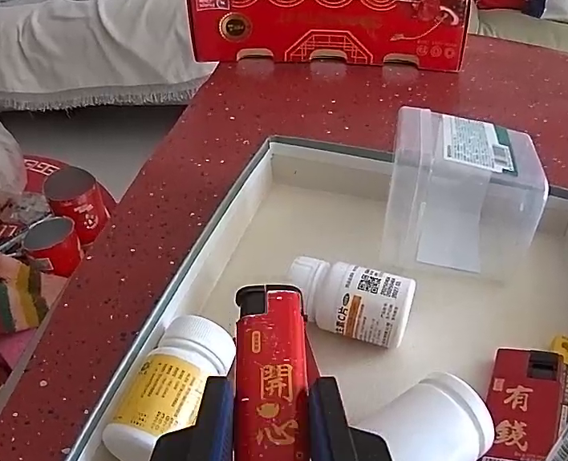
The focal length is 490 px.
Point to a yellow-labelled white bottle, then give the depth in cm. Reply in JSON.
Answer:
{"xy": [169, 389], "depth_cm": 16.7}

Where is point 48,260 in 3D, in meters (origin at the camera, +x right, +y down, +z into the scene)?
(-0.253, 0.029, 0.487)

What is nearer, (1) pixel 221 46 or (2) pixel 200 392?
(2) pixel 200 392

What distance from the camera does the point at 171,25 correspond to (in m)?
1.147

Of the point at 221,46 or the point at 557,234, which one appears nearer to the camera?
the point at 557,234

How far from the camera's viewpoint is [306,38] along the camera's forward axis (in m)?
0.486

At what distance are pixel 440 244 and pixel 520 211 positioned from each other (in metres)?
0.045

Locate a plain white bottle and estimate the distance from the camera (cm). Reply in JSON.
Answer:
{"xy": [438, 429], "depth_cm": 14.9}

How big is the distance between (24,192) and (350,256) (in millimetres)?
554

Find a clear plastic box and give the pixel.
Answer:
(466, 195)

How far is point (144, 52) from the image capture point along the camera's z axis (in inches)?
46.68

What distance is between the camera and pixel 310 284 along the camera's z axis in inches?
8.44

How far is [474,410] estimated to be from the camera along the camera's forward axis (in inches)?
6.04

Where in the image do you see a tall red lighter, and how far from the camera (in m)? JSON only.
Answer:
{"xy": [271, 421], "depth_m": 0.109}

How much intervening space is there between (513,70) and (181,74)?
35.44 inches

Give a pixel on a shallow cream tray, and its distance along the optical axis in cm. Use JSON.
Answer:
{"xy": [281, 159], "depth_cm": 31.5}

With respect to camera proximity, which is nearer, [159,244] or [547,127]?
[159,244]

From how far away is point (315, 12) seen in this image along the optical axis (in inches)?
18.32

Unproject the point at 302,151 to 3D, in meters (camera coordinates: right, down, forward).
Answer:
(0.011, -0.050, 0.310)

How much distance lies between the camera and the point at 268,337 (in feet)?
0.420

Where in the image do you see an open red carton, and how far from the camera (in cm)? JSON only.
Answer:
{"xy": [330, 14], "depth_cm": 46.6}

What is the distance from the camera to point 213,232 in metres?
0.247

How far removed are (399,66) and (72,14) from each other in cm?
106.3
